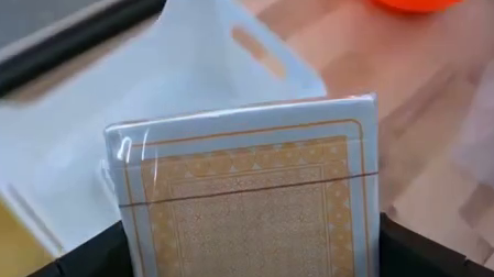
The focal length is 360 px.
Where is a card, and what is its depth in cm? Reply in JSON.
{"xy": [251, 241], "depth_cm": 8.9}
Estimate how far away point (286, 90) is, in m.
0.27
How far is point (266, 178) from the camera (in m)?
0.09
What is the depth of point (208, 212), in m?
0.09
